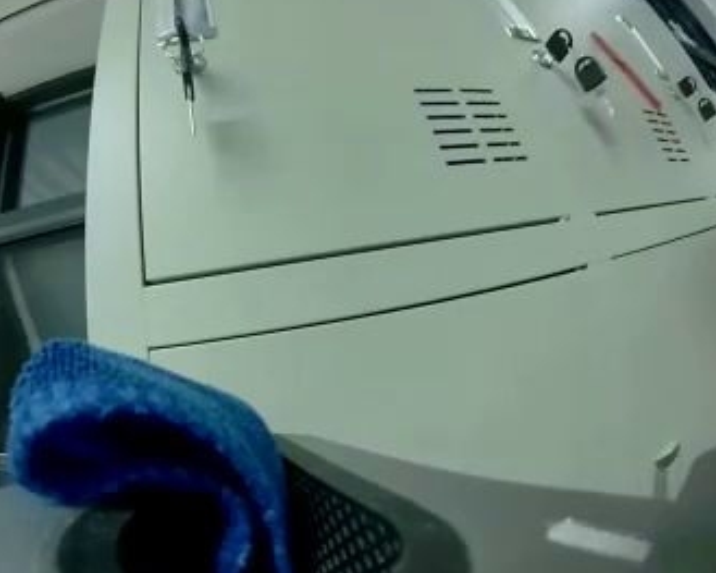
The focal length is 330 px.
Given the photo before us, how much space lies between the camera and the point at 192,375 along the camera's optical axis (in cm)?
12.7

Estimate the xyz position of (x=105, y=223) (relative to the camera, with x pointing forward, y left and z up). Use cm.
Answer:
(12.7, 12.1, 3.2)

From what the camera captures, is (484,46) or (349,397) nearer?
(349,397)

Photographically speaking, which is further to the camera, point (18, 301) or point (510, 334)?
point (18, 301)

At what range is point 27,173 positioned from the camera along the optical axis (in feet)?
2.776

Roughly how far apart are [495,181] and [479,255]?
0.051 m

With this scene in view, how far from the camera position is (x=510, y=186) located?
0.200m

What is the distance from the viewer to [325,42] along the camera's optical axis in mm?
190

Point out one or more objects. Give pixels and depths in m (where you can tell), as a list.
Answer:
- cloth (149, 456)
- locker door (371, 142): 0.179 m

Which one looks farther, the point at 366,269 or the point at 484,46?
the point at 484,46

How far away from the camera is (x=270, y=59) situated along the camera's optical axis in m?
0.175

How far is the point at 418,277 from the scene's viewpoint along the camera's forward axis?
168 mm

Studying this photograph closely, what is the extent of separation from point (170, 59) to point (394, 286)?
191 millimetres

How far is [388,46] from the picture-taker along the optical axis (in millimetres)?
203

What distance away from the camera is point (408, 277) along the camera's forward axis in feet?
0.545

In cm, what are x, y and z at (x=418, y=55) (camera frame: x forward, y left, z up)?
(20.8, -5.1, 15.7)

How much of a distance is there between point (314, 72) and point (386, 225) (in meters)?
0.106

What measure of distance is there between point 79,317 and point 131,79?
3.271 feet
